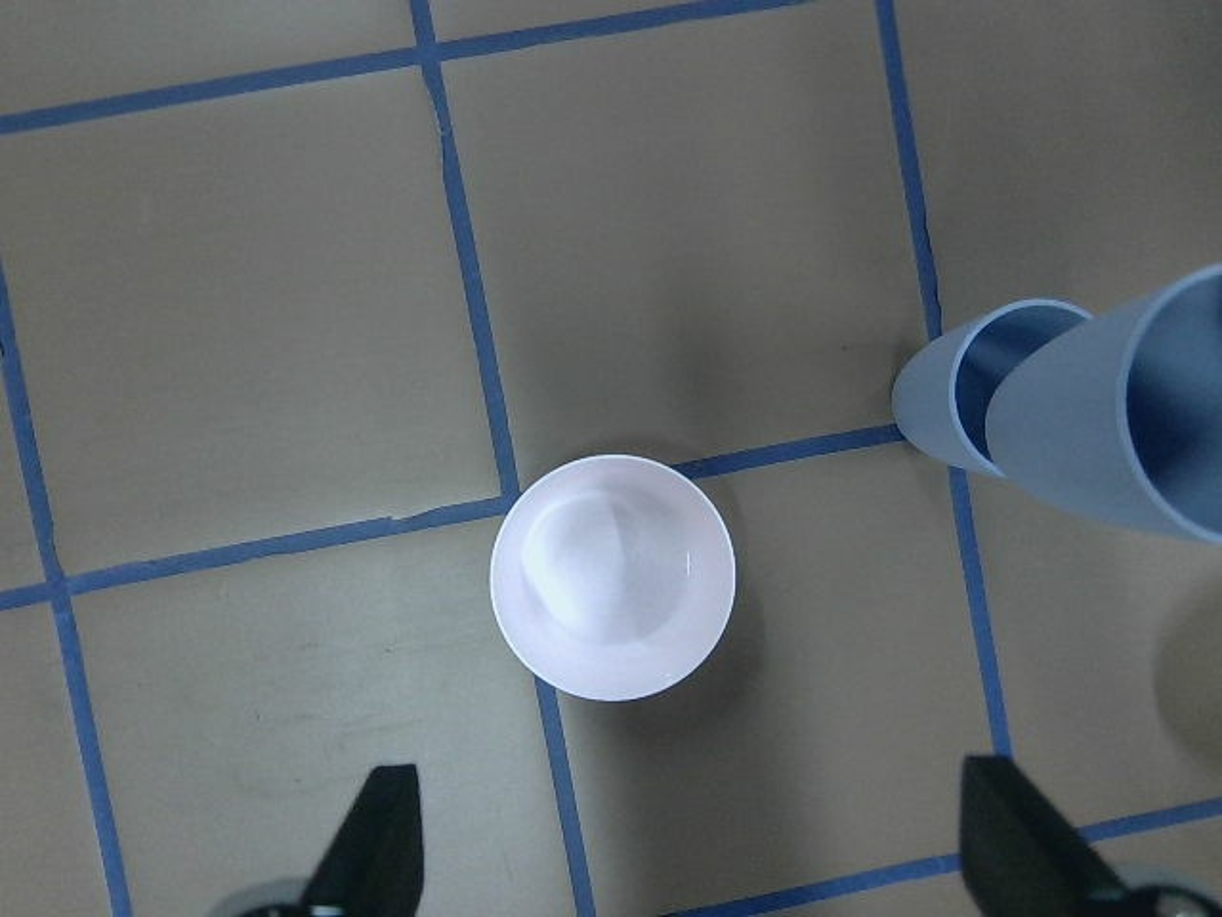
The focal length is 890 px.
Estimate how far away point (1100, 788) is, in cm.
50.2
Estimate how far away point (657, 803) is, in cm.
48.7
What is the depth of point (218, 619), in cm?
46.8
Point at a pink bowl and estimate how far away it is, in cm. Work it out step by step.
Location: (611, 579)
Opposite edges: (489, 578), (736, 578)
Size in pixels = 736 - 489 = 247 px
Physical size ≈ 12.3 cm
Distance from the camera = focal length · physical size / size in pixels = 890 · 12.3 / 247 = 44.3 cm
